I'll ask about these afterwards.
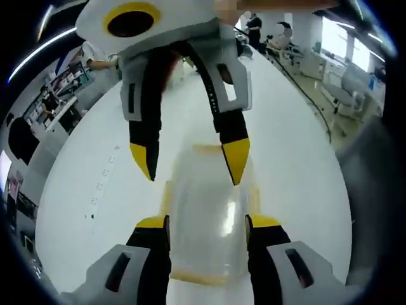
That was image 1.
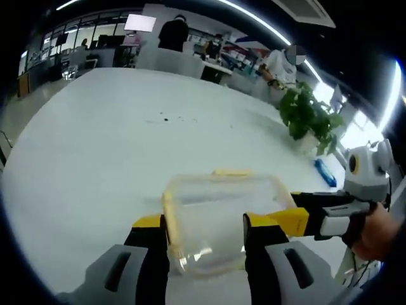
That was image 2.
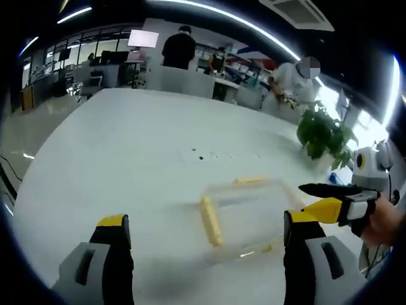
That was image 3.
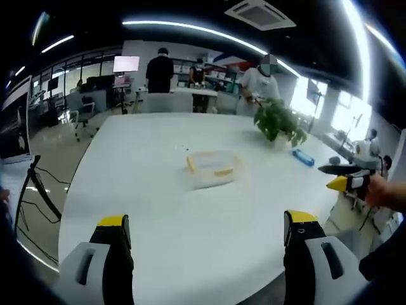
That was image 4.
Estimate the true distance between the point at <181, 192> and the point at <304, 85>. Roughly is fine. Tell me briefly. Just about 238 inches.
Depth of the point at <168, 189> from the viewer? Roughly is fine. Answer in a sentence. The point at <168, 189> sits about 15 inches away.
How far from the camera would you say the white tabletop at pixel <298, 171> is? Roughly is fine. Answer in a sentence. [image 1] I'd say 9 inches.
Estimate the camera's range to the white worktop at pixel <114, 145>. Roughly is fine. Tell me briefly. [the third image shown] About 11 inches.
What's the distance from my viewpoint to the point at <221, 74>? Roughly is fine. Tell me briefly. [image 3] Depth: 144 inches.
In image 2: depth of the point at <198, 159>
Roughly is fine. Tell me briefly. Approximately 10 inches.
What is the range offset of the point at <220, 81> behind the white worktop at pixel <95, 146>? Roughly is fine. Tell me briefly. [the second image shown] 117 inches farther.
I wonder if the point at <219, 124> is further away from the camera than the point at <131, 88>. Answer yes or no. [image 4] No.
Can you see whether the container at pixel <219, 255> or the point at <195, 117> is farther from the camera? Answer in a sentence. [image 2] I think the point at <195, 117>.
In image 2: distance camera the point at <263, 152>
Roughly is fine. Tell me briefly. 15 inches or so.
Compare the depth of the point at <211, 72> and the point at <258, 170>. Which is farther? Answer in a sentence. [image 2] I'd go with the point at <211, 72>.
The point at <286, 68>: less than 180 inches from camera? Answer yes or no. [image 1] Yes.
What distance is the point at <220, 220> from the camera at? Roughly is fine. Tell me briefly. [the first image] Estimated at 8 inches.
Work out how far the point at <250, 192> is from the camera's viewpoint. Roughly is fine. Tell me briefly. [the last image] 17 inches, roughly.
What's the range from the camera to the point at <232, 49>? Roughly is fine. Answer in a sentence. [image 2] That's 156 inches.
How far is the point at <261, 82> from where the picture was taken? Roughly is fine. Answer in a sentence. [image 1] It's about 18 inches away.
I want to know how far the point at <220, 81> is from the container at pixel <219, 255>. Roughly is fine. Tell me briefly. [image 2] approx 143 inches
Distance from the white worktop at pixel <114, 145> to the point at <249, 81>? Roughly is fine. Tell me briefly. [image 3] roughly 175 inches
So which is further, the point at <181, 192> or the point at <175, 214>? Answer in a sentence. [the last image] That's the point at <181, 192>.
